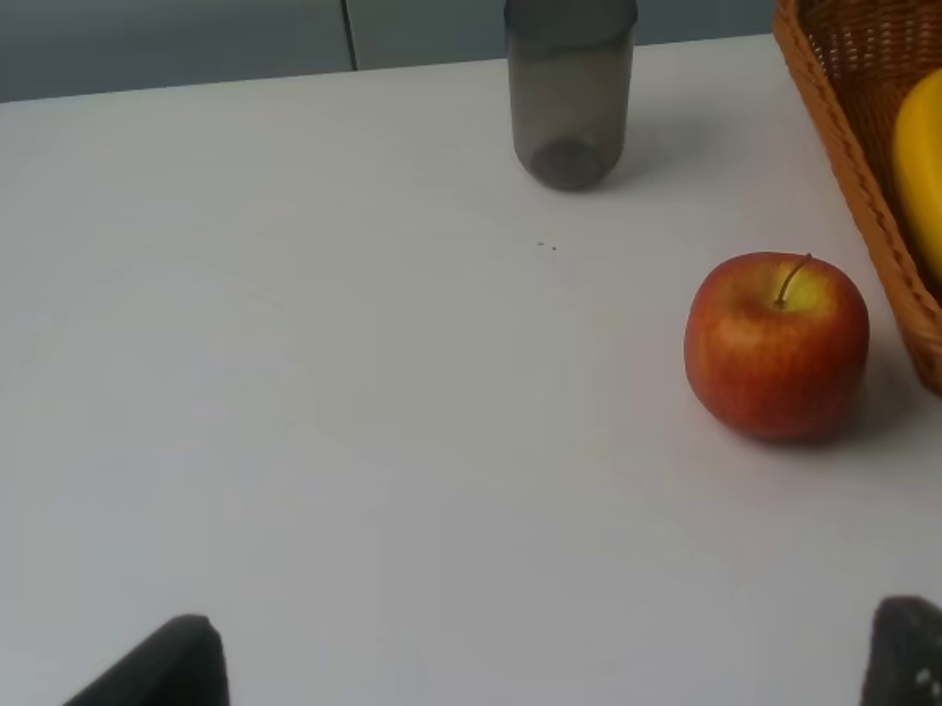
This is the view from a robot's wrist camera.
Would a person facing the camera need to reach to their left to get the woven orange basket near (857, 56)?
Yes.
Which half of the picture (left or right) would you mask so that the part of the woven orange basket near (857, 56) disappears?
Right.
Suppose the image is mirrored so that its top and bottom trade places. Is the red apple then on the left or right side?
Right.
